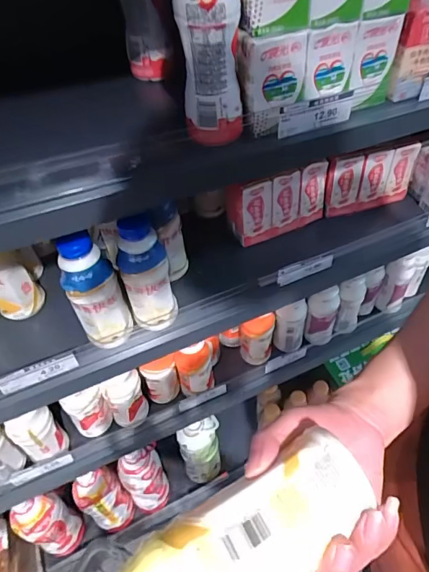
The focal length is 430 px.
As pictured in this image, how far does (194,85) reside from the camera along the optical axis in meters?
0.42

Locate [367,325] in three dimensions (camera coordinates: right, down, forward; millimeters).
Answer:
(357, 90, 978)

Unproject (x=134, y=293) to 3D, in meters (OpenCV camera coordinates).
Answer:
(-0.112, 0.009, 0.617)

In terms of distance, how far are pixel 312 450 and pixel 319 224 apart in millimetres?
585

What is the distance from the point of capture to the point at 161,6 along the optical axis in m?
0.52

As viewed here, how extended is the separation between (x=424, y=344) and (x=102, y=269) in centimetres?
38.7

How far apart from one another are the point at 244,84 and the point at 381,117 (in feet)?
0.63

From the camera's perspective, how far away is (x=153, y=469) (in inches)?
38.13

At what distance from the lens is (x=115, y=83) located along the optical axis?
1.931ft

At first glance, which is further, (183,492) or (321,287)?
(183,492)

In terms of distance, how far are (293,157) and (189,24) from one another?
0.19 metres

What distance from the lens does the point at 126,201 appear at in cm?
45.7

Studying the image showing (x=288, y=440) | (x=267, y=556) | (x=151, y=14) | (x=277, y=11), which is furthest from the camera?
(x=151, y=14)

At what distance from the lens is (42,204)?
0.42 metres

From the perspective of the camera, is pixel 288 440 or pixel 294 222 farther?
pixel 294 222

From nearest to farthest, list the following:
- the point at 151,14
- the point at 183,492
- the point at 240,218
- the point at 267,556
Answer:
the point at 267,556
the point at 151,14
the point at 240,218
the point at 183,492

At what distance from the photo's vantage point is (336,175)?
0.73 meters

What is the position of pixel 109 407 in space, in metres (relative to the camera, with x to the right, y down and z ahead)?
(-0.190, 0.219, 0.820)

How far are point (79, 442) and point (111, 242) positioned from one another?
396 mm

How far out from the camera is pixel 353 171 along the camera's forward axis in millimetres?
736

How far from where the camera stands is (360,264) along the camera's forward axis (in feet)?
2.47

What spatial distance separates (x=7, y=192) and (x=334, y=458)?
361 mm

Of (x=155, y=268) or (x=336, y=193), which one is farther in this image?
(x=336, y=193)
